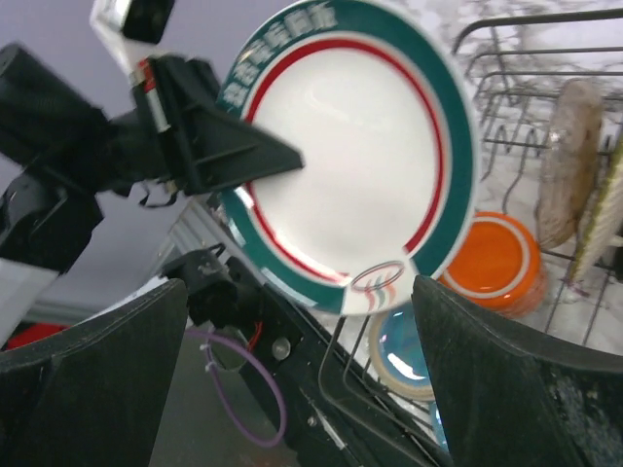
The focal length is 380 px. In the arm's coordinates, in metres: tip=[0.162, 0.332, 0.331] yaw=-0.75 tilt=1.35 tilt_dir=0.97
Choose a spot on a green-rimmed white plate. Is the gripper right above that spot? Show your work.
Green-rimmed white plate: at (343, 78)
Spot straight below the gripper: (478, 361)
Error right in the picture ~ 0.004 m
Error up in the picture ~ 0.145 m
Picture right, in the arm's axes = (cos(yaw), sin(yaw)) = (cos(-0.75), sin(-0.75)) = (0.732, -0.682)
Picture up, in the arm's axes = (-sin(yaw), cos(yaw)) = (0.682, 0.732)
Move = error right * picture right + error up * picture up = 0.004 * (0.732, -0.682) + 0.145 * (0.682, 0.732) = (0.102, 0.103) m
Goal = tip + move = (0.162, 0.332) + (0.102, 0.103) = (0.264, 0.435) m
Length of the move = sqrt(0.102**2 + 0.103**2) = 0.145 m
Lined up (within 0.02 m)? 0.145 >= 0.02, so no
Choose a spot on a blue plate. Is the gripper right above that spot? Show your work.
Blue plate: at (396, 355)
Spot straight below the gripper: (478, 361)
Error right in the picture ~ -0.032 m
Error up in the picture ~ -0.005 m
Picture right, in the arm's axes = (cos(yaw), sin(yaw)) = (cos(-0.75), sin(-0.75)) = (0.732, -0.682)
Picture up, in the arm's axes = (-sin(yaw), cos(yaw)) = (0.682, 0.732)
Move = error right * picture right + error up * picture up = -0.032 * (0.732, -0.682) + (-0.005) * (0.682, 0.732) = (-0.027, 0.018) m
Goal = tip + move = (0.162, 0.332) + (-0.027, 0.018) = (0.135, 0.350) m
Length of the move = sqrt((-0.027)**2 + 0.018**2) = 0.032 m
Lined up (within 0.02 m)? 0.032 >= 0.02, so no
